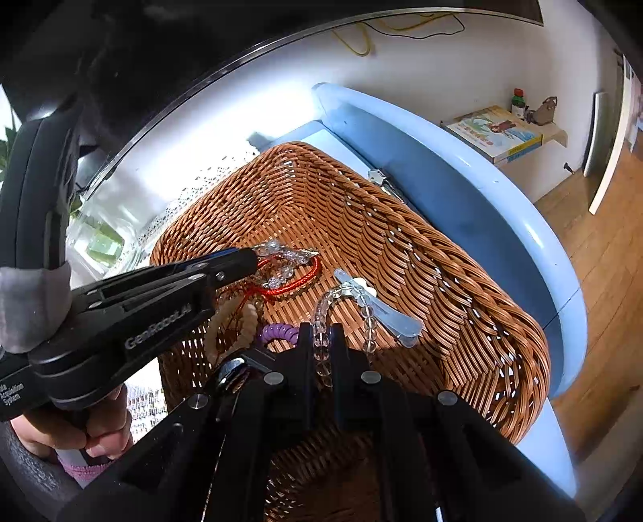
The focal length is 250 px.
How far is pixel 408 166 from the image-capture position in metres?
0.182

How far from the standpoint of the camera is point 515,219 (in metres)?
0.096

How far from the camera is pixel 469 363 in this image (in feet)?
0.361

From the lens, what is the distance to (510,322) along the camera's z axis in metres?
0.083

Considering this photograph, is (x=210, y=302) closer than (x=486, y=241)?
Yes

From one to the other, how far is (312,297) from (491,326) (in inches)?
4.85

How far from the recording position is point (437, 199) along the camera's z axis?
0.545ft

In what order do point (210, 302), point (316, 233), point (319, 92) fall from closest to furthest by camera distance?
point (210, 302)
point (316, 233)
point (319, 92)

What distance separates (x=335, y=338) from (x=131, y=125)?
325 mm

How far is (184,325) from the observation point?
3.02 inches

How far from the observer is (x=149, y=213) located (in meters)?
0.399

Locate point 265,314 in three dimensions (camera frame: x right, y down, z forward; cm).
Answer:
(-4.1, 3.5, 17.9)

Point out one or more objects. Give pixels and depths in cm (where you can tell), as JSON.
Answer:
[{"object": "clear bead bracelet", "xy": [326, 305]}, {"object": "crystal chain bracelet", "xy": [287, 255]}, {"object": "brown wicker basket", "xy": [462, 289], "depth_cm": 10.6}, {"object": "purple coil tie", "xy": [277, 333]}, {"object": "cream bead bracelet", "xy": [245, 321]}, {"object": "light blue table", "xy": [502, 225], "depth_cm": 10.3}]

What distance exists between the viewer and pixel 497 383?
0.279ft

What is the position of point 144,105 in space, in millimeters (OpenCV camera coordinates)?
(-208, -191, 188)

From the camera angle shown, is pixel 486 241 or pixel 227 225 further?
pixel 227 225

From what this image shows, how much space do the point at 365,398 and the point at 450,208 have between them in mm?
140

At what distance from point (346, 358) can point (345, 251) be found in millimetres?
112
